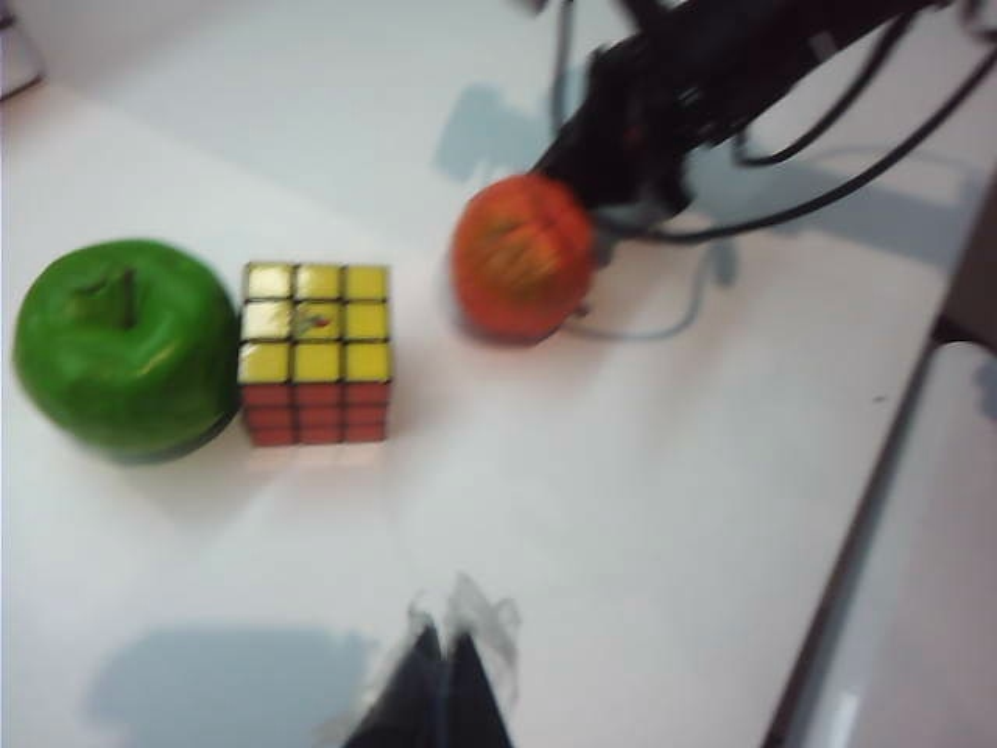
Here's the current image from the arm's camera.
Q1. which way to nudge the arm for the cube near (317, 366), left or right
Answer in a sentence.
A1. Compared with the jaws, the cube near (317, 366) is off to the left.

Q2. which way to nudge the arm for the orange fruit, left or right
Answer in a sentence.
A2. Compared with the jaws, the orange fruit is off to the right.

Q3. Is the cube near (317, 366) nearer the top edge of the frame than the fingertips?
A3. Yes.

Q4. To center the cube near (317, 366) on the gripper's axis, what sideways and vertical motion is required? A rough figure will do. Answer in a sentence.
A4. Aligning the claw with the cube near (317, 366) in the gripper's own frame takes 7 cm left and 5 cm down.

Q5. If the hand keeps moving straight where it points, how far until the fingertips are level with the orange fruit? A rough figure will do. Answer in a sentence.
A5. The approach depth from the fingertips to the orange fruit is about 24 cm.

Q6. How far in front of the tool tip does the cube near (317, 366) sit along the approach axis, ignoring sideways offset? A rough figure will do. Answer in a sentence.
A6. In the gripper's forward direction, the gap from the tips to the cube near (317, 366) measures 17 cm.

